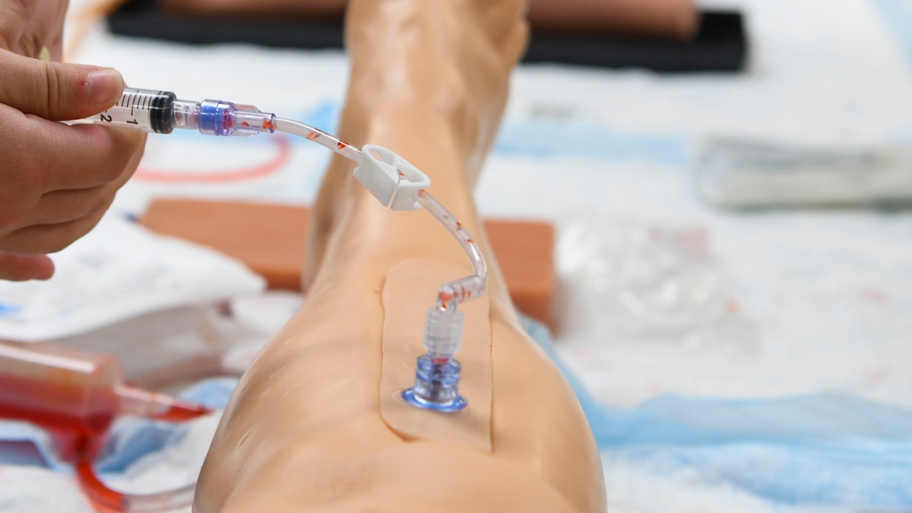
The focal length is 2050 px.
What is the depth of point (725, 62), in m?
1.125
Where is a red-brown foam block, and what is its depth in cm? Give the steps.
Pixel: (287, 243)
Opposite edges: (140, 219), (551, 270)
Span in the image = sqrt((551 - 140)**2 + (270 - 219)**2) = 414 px
Physical span ~ 17.4 cm
Distance = focal length * physical span / span in the image = 2050 * 17.4 / 414 = 86.2 cm
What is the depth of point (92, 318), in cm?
76.3
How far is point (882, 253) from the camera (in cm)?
88.1
